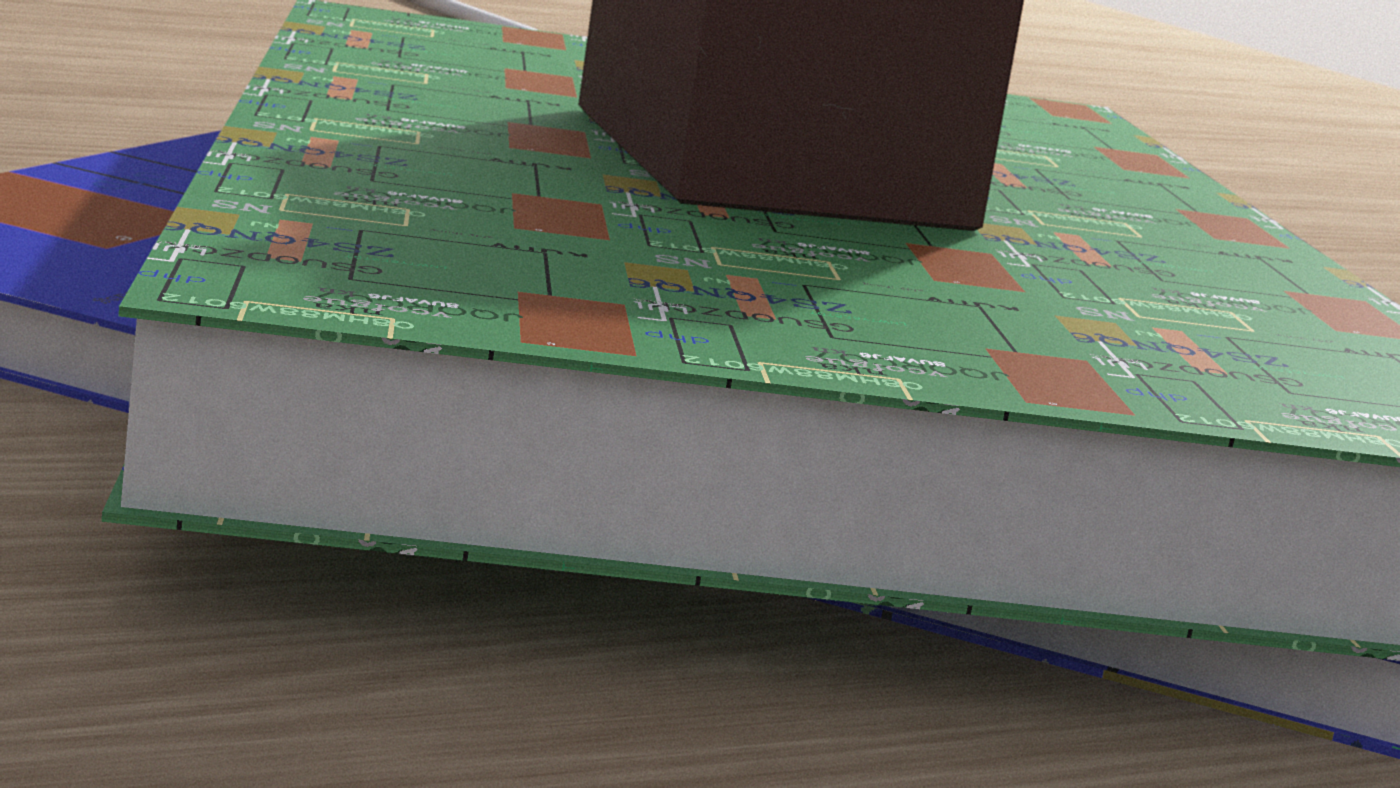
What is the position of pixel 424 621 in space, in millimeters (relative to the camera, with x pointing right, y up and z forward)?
(-29, -24, 249)

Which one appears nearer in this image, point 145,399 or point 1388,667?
point 145,399

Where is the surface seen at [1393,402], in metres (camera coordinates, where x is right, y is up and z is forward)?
(0.077, -0.001, 0.264)

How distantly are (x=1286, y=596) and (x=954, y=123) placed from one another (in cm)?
9.4

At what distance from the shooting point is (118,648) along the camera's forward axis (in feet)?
0.76

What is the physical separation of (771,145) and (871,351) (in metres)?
0.07

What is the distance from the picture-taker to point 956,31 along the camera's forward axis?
12.33 inches

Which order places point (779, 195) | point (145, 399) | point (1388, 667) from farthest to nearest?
point (779, 195)
point (1388, 667)
point (145, 399)

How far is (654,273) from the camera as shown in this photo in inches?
10.68

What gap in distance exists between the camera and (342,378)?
23.1 centimetres

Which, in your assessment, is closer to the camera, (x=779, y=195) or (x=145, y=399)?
(x=145, y=399)

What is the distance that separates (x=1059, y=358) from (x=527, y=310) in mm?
59

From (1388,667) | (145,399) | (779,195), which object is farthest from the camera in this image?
(779,195)

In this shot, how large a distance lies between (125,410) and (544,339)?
0.09 meters

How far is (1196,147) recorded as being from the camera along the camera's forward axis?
0.66m

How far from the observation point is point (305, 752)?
0.21m

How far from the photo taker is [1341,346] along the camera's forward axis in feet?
0.94

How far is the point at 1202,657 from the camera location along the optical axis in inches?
10.20

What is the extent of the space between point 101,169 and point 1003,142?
14.9 cm

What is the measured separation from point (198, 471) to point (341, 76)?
0.483ft

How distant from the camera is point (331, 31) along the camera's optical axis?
0.41m

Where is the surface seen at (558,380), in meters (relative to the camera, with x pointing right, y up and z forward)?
(-0.014, 0.001, 0.233)

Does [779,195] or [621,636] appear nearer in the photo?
[621,636]
